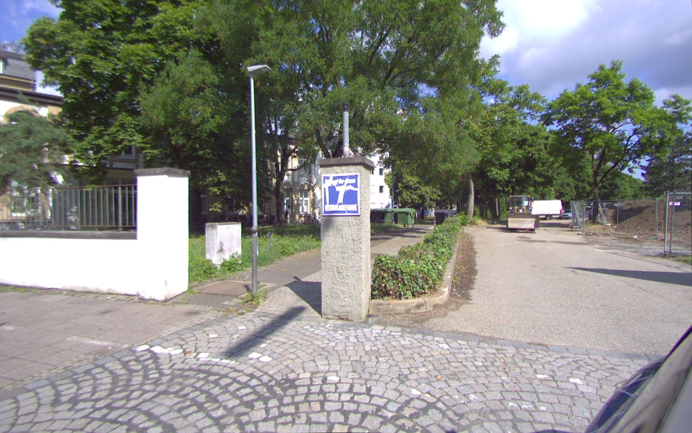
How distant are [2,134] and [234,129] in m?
10.4

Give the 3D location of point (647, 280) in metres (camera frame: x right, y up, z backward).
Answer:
(5.69, -1.22, -6.64)

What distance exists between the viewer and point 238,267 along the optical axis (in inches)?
300

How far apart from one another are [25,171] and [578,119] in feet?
117

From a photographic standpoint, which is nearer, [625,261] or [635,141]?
[625,261]

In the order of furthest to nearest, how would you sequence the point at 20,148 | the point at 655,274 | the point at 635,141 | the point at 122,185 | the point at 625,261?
1. the point at 635,141
2. the point at 20,148
3. the point at 625,261
4. the point at 655,274
5. the point at 122,185

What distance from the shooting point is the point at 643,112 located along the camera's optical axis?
2291cm

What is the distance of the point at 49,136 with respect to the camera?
15033mm

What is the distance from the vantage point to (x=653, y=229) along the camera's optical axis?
2130 cm

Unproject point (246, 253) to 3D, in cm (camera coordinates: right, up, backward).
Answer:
(-237, -98, -896)

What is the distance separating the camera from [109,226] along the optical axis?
607 cm

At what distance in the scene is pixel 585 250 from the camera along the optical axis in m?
12.4

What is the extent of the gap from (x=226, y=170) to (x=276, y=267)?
8371mm

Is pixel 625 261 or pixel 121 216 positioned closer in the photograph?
pixel 121 216

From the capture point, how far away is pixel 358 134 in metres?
10.2

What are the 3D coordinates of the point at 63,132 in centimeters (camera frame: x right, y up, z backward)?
(-1191, 331, -1535)

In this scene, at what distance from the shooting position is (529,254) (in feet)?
35.2

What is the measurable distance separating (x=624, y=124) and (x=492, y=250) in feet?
70.2

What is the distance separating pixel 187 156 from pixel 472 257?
40.4 feet

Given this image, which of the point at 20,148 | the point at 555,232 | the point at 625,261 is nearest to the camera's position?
the point at 625,261

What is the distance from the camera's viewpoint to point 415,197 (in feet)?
147

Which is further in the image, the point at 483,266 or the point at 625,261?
the point at 625,261

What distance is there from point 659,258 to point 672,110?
67.7 ft
